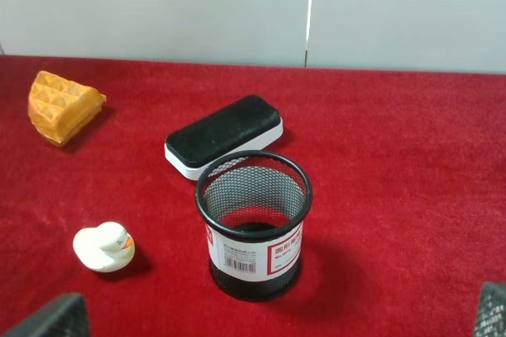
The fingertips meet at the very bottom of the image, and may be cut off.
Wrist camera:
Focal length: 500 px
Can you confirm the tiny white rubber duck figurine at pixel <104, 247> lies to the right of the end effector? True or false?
False

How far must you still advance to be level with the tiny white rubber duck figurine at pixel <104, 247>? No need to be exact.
0.28 metres

